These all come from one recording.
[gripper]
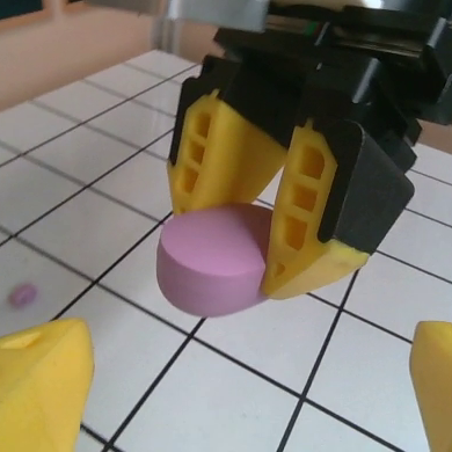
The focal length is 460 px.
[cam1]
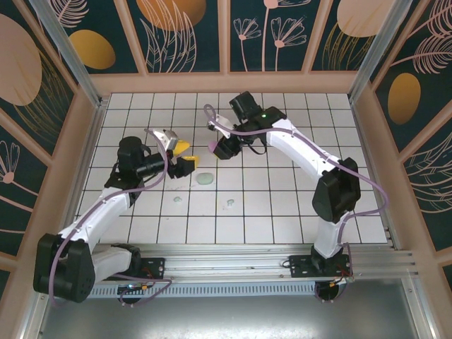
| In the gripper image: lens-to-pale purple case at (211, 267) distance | 15.5 cm |
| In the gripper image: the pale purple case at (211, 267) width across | 3.9 cm |
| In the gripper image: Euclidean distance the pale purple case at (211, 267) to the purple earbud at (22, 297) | 29.1 cm |
